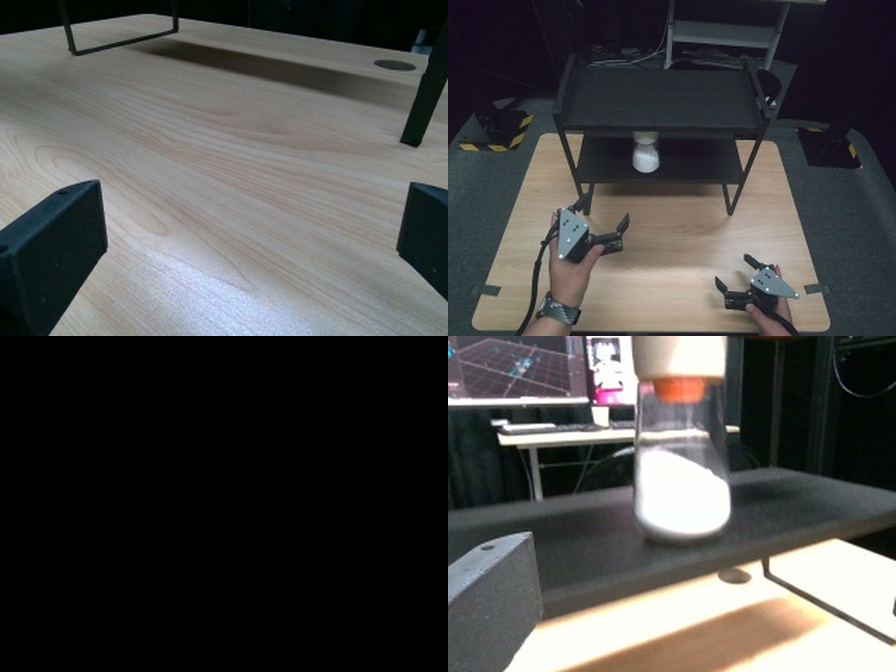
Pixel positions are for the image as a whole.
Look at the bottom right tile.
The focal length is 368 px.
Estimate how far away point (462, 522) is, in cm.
26.6
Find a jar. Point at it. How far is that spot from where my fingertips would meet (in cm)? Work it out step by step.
Where the fingertips would meet: at (711, 548), depth ~ 11.4 cm
Jar: at (680, 448), depth ~ 21.6 cm
Forward = object depth - fingertip depth = 21.6 - 11.4 = 10.2 cm
Right of the fingertips ~ -0.9 cm
Down from the fingertips ~ -5.2 cm
Straight-line distance = sqrt(forward**2 + right**2 + down**2) = sqrt(10.2**2 + (-0.9)**2 + (-5.2)**2) = 11.5 cm
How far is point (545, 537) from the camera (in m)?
0.234
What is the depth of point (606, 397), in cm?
171.4
